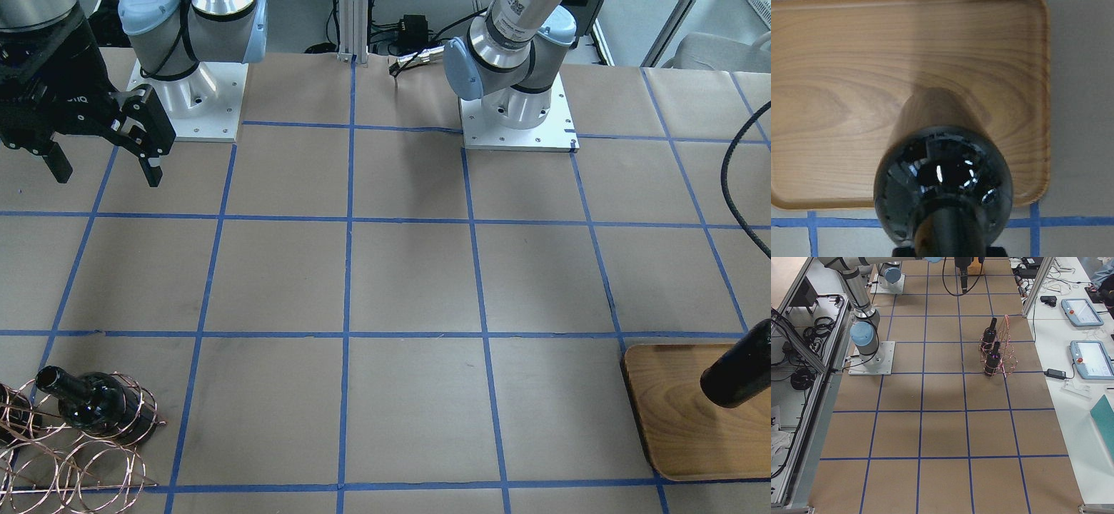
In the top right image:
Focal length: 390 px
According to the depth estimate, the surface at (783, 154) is 41.1 cm from the camera.
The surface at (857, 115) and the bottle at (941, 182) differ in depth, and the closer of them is the bottle at (941, 182).
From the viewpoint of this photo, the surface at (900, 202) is 18.5 cm away.
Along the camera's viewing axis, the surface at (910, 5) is 39.4 cm out.
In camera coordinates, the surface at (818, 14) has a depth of 39.4 cm.
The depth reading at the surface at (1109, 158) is 42.1 cm.
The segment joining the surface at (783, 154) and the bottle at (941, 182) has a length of 28.7 cm.
